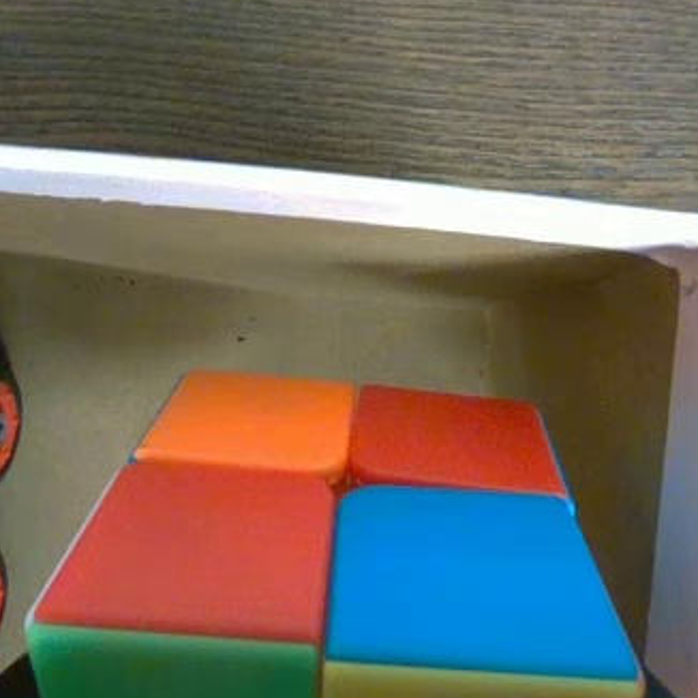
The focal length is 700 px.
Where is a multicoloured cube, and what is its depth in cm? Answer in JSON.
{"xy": [215, 651], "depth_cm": 6.0}
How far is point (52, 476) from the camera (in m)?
0.18
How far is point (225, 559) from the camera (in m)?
0.07
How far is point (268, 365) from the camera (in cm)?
18.0
